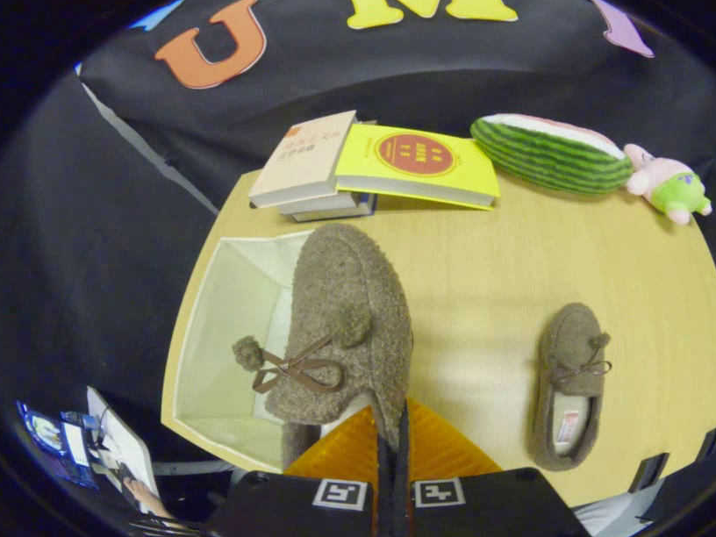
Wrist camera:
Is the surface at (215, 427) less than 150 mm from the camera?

no

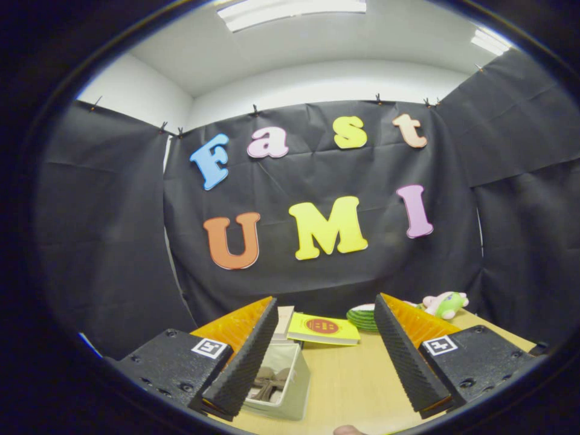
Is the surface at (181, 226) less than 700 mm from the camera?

no

